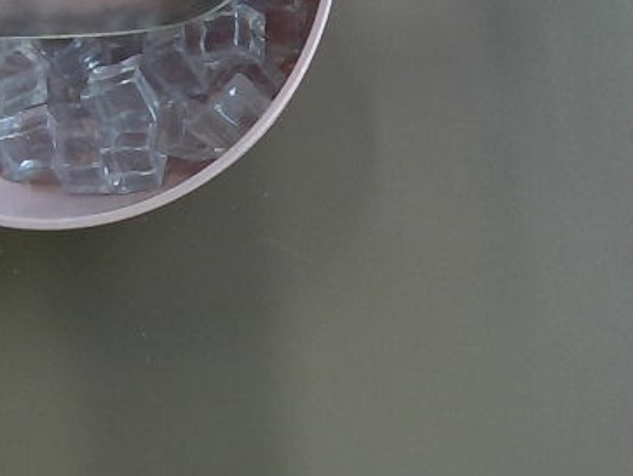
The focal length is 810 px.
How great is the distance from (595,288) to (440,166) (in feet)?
0.287

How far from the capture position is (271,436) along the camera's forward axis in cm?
36.7

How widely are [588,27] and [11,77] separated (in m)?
0.245

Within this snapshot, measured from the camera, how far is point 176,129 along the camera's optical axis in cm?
31.5

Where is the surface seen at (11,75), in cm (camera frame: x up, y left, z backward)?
(6.4, 11.9, -32.0)

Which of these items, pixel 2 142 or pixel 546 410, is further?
pixel 546 410

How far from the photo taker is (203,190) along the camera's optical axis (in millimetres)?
372

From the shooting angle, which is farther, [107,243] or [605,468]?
[107,243]

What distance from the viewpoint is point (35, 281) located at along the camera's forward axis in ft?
1.242

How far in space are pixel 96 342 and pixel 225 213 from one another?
84 millimetres

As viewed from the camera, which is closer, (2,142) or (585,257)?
(2,142)

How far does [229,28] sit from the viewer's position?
0.304 metres

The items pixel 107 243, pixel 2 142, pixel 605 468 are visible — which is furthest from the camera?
pixel 107 243

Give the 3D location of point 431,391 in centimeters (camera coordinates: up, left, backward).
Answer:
(-6.9, -5.2, -36.0)

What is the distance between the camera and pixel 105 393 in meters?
0.374

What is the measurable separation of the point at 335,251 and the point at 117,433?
5.13 inches

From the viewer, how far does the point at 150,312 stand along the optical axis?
37.3 centimetres

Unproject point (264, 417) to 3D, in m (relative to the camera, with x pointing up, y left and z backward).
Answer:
(-0.082, 0.024, -0.367)

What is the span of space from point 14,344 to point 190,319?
84 mm

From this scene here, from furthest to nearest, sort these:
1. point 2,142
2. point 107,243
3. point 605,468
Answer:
point 107,243 > point 605,468 > point 2,142

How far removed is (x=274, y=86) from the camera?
307 millimetres

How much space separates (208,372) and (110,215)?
0.379 feet

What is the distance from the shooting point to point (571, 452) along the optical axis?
1.159ft
